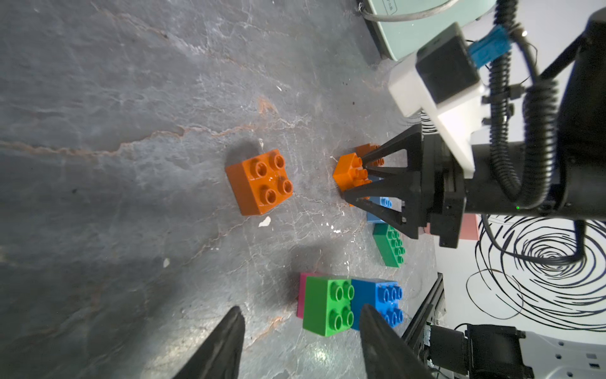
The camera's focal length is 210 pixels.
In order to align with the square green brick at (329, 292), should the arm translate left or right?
right
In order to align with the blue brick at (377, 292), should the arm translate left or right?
right
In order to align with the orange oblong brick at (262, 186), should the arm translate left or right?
left
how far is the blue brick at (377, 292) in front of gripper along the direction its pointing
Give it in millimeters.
Around 41 millimeters forward.
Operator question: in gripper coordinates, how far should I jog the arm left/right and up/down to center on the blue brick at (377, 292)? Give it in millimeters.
In the tool frame, pointing the fingers straight at the blue brick at (377, 292) calls for a shift of 55 millimeters right and 39 millimeters down.
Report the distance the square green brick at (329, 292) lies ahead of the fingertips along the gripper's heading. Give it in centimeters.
Around 3.3 centimeters forward.
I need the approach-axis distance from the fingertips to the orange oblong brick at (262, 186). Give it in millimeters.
The orange oblong brick at (262, 186) is 54 millimeters ahead.
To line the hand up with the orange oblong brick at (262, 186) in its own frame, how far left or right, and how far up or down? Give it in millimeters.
The in-plane displacement from the gripper axis to the orange oblong brick at (262, 186) amounts to 23 millimeters left and 33 millimeters up.
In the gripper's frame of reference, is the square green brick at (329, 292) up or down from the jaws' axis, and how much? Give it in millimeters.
The up/down move of the end effector in its own frame that lines it up with the square green brick at (329, 292) is 29 millimeters down.
